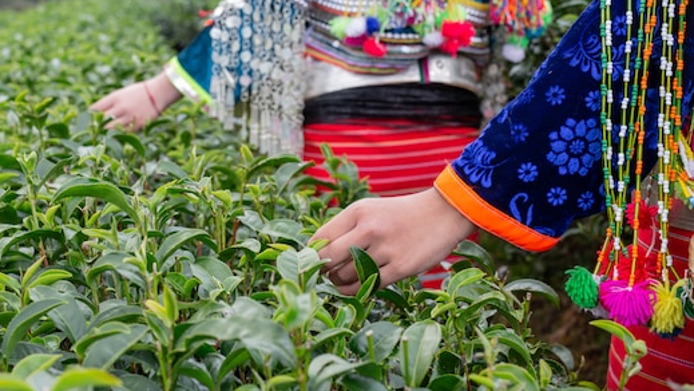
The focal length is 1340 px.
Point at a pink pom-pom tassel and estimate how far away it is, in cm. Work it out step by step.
Location: (627, 301)
Endpoints: (601, 291), (653, 312)
Span in the image = √((653 − 601)² + (312 − 291)²) = 56 px
Real span ≈ 5.2 cm
Depth = focal length × real span / span in the image = 1340 × 5.2 / 56 = 124.4 cm
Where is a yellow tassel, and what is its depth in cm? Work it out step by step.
Location: (667, 309)
Endpoints: (665, 283), (669, 335)
Span in the image = √((669 − 665)² + (335 − 283)²) = 52 px
Real span ≈ 4.8 cm
Depth = focal length × real span / span in the image = 1340 × 4.8 / 52 = 123.7 cm
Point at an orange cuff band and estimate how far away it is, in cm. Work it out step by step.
Location: (488, 214)
Endpoints: (436, 180), (546, 249)
Span in the image = √((546 − 436)² + (249 − 180)²) = 130 px
Real span ≈ 12.5 cm
Depth = focal length × real span / span in the image = 1340 × 12.5 / 130 = 128.8 cm
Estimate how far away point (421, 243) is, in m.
1.284
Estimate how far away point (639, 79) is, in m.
1.268
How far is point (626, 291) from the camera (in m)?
1.252
